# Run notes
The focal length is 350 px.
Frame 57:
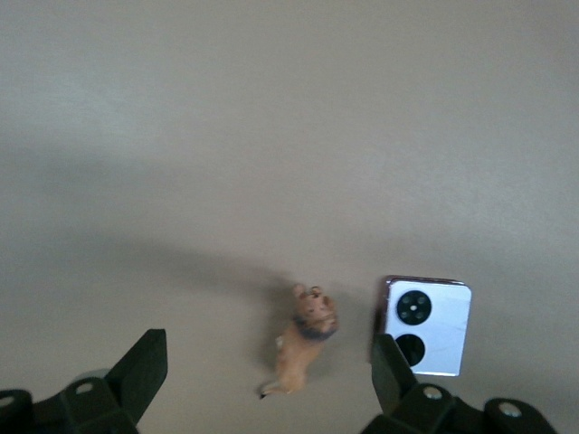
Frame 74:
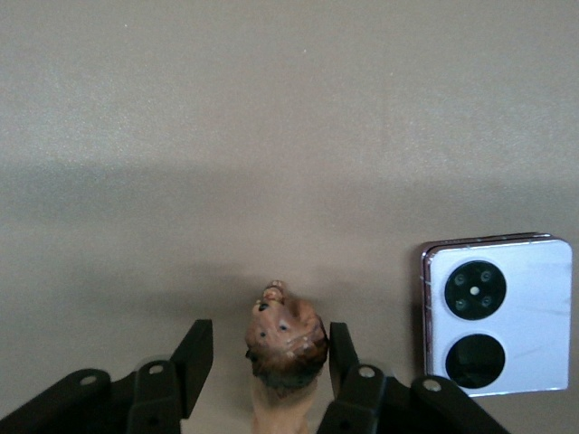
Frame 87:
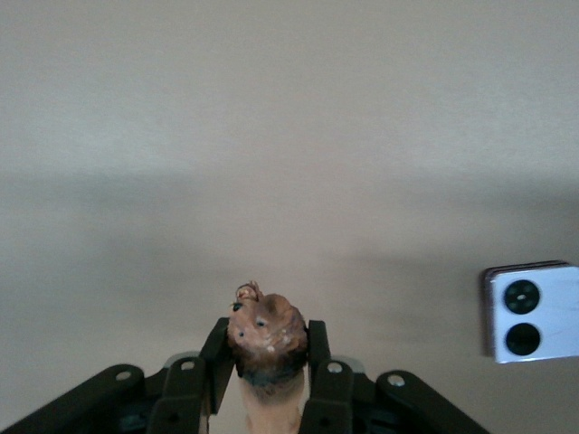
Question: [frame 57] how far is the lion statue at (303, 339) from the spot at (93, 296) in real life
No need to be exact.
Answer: 19 centimeters

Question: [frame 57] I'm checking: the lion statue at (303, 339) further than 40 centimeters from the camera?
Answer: nope

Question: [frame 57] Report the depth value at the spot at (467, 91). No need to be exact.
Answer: 30 centimeters

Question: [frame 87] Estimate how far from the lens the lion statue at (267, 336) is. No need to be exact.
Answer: 13 centimeters

